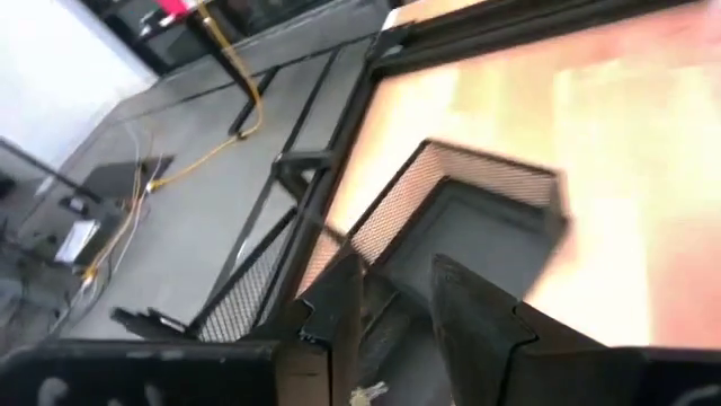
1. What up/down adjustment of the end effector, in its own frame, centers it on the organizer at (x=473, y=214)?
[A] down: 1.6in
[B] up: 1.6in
A
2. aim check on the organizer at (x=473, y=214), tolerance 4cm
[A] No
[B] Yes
A
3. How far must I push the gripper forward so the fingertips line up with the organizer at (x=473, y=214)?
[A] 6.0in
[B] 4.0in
A
